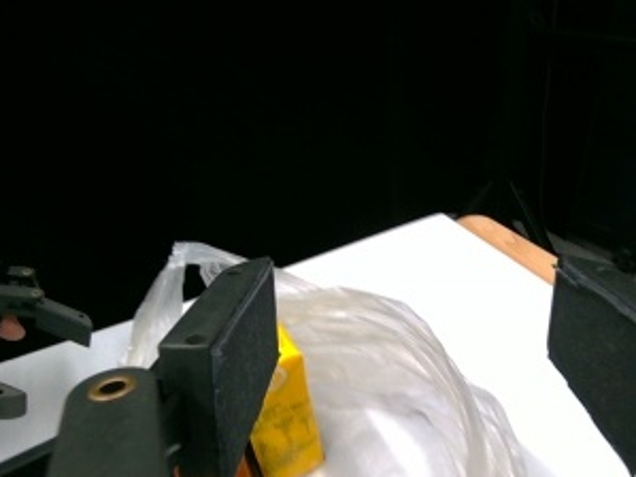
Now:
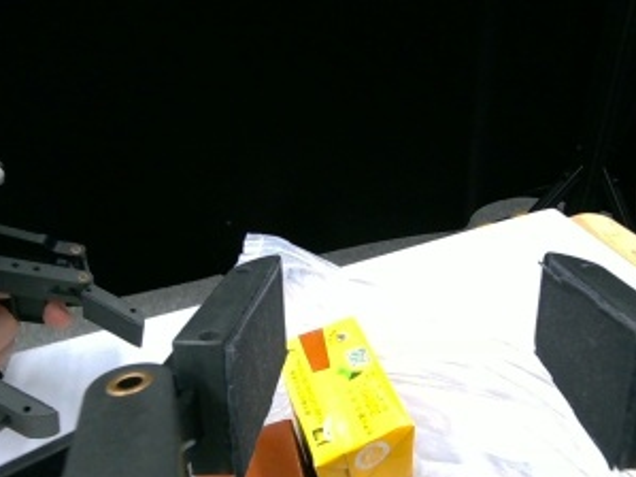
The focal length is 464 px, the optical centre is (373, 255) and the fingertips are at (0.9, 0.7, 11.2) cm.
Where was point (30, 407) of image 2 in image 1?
[3, 390]
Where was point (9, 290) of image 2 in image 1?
out of view
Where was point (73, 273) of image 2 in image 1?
[26, 290]
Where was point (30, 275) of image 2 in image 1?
out of view
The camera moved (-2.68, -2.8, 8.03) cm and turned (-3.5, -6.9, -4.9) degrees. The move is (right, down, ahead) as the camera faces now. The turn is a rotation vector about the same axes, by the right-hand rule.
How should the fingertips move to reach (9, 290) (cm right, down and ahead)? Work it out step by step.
In image 1: out of view, so can't triangulate
Depth ~ 25.7 cm
Right of the camera ~ -20.4 cm
Down from the camera ~ 1.9 cm
Offset = (right, down, depth) - fingertips = (-20.4, 1.9, 25.7) - (0.9, 0.7, 11.2) = (-21.3, 1.2, 14.5) cm
Would the fingertips close on that exact spot? no
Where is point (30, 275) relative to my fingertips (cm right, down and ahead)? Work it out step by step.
In image 1: out of view, so can't triangulate
Depth ~ 25.3 cm
Right of the camera ~ -18.9 cm
Down from the camera ~ 1.1 cm
Offset = (right, down, depth) - fingertips = (-18.9, 1.1, 25.3) - (0.9, 0.7, 11.2) = (-19.8, 0.4, 14.1) cm
Would the fingertips close on that exact spot? no
